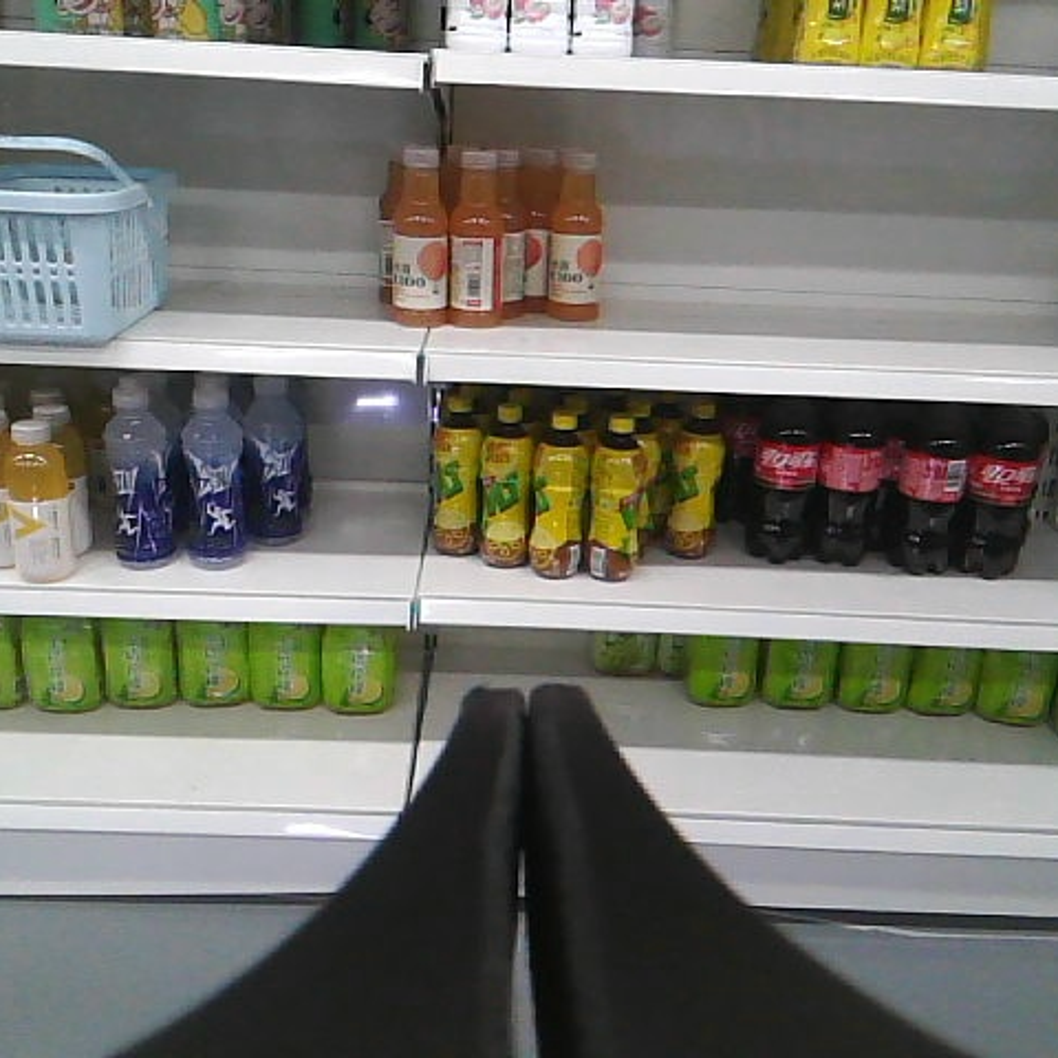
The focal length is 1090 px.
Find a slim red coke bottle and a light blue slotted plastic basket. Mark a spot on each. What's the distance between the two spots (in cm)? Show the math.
Slim red coke bottle: pixel (785, 450), depth ~ 135.6 cm
Light blue slotted plastic basket: pixel (56, 247), depth ~ 108.1 cm
Difference across the image ~ 80.7 cm
Depth difference = 135.6 - 108.1 = 27.5 cm
Straight-line distance = sqrt(difference across the image**2 + depth difference**2) = sqrt(80.7**2 + 27.5**2) = 85.3 cm
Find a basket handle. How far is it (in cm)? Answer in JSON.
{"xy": [56, 144], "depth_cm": 105.2}
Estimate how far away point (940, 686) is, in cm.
152.2
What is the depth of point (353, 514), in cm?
150.4
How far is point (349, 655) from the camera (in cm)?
146.9
